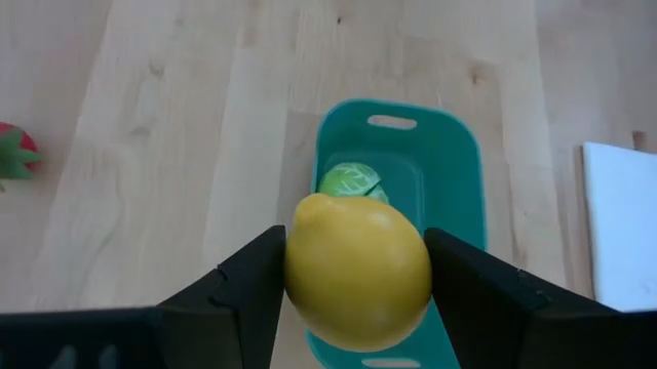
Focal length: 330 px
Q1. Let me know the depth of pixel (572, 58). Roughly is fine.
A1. 33 centimetres.

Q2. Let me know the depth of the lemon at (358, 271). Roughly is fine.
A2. 8 centimetres.

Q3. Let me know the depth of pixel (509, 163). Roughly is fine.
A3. 28 centimetres.

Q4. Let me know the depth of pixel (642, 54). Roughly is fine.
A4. 35 centimetres.

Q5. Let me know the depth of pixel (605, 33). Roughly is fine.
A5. 35 centimetres.

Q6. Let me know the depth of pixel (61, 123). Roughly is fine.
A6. 22 centimetres.

